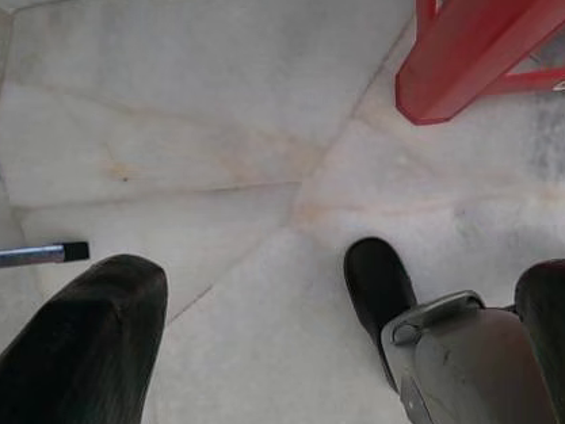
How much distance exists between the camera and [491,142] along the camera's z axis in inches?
24.83

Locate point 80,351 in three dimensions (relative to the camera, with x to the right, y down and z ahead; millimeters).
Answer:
(-24, 17, 66)

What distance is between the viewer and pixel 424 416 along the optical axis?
0.35 m

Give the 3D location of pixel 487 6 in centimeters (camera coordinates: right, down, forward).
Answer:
(13.9, -13.9, 37.6)

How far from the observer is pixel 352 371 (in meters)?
0.64

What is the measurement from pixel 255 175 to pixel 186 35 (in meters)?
0.18

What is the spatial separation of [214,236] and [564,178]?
0.41m

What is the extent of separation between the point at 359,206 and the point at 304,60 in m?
0.18

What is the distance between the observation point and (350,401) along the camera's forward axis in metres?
0.63

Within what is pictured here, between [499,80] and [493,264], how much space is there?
225mm

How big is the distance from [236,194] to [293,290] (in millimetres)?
130

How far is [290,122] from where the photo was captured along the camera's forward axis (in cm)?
64.7

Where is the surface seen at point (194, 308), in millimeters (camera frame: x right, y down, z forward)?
(-104, 114, 649)

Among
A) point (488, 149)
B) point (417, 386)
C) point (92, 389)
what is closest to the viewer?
point (92, 389)

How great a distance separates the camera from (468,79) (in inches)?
18.87

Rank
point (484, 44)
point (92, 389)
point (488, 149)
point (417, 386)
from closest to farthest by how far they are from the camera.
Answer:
1. point (92, 389)
2. point (417, 386)
3. point (484, 44)
4. point (488, 149)

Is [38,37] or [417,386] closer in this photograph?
[417,386]

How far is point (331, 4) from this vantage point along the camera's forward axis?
2.117 feet

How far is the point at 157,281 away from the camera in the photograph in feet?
0.32

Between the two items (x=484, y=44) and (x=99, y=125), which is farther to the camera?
(x=99, y=125)

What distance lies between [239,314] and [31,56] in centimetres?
38.8

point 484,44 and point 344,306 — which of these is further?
point 344,306

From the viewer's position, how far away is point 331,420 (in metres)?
0.63
